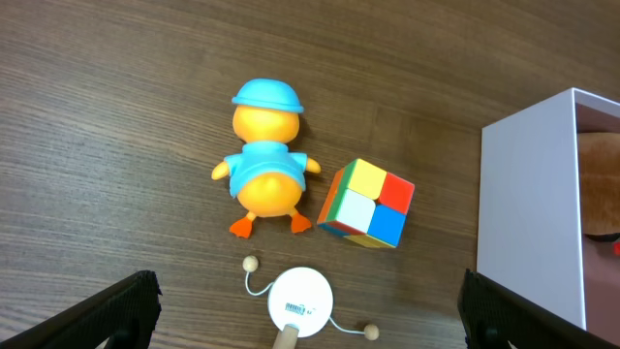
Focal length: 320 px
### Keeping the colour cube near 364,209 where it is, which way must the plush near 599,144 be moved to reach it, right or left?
left

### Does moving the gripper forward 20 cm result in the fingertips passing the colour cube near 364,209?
yes

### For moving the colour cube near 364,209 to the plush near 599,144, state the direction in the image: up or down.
up

